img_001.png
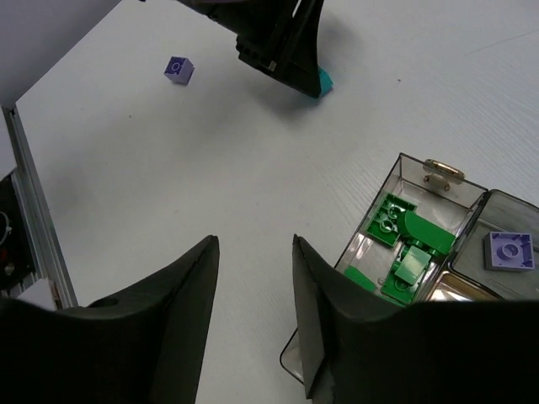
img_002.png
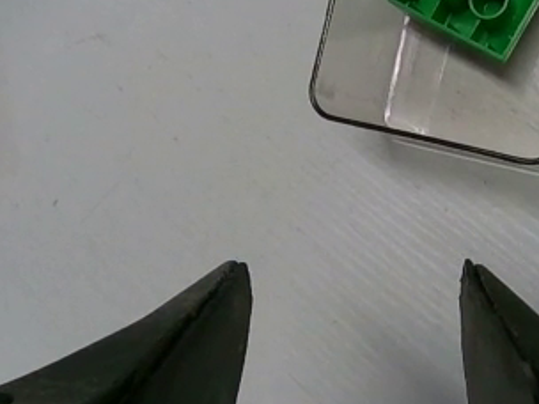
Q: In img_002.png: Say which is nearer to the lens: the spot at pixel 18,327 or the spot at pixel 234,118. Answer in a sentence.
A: Out of the spot at pixel 18,327 and the spot at pixel 234,118, closest to the camera is the spot at pixel 234,118.
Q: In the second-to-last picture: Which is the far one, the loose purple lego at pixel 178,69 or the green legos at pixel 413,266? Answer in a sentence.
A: Comparing how far the loose purple lego at pixel 178,69 and the green legos at pixel 413,266 are from the camera, the farther is the loose purple lego.
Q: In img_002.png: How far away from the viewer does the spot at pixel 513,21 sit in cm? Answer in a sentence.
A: The camera sees the spot at pixel 513,21 at a depth of 22.4 cm.
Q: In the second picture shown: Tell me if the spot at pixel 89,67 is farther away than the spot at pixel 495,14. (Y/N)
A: Y.
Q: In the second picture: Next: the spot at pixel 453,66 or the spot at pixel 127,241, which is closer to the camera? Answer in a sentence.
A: Out of the spot at pixel 453,66 and the spot at pixel 127,241, closest to the camera is the spot at pixel 453,66.
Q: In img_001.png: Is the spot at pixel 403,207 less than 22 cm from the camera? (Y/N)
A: N.
